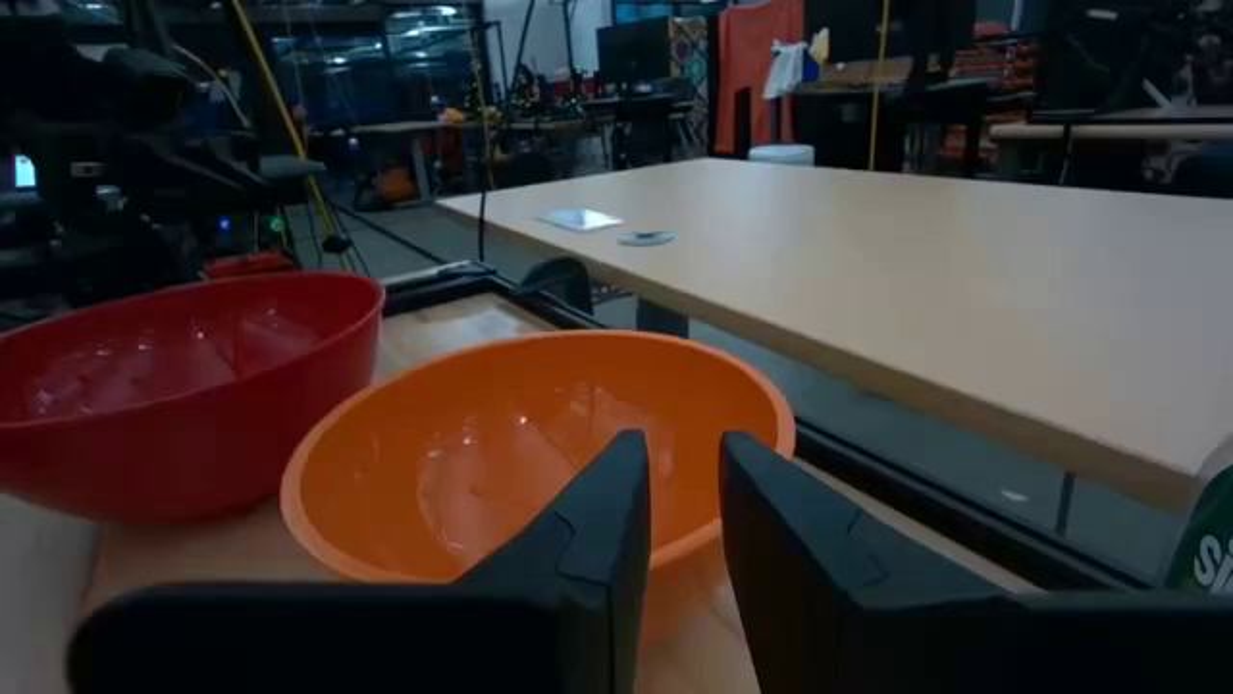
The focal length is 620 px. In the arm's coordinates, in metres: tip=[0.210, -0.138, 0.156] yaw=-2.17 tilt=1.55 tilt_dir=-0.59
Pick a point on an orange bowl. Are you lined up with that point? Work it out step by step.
Orange bowl: pixel (438, 459)
Spot straight below the gripper: below the picture
Error right in the picture ≈ -0.118 m
Error up in the picture ≈ 0.191 m
Picture right, in the arm's axes = (cos(yaw), sin(yaw)) = (cos(-2.17), sin(-2.17)) = (-0.564, -0.826)
Picture up, in the arm's axes = (-sin(yaw), cos(yaw)) = (0.826, -0.564)
Move = error right · picture right + error up · picture up = -0.118 · (-0.564, -0.826) + 0.191 · (0.826, -0.564) = (0.224, -0.010) m
Goal = tip + move = (0.210, -0.138) + (0.224, -0.010) = (0.434, -0.148) m
Distance to move = √(0.224² + (-0.010)²) = 0.224 m
Lined up (within 0.02 m)? 0.224 ≥ 0.02, so no
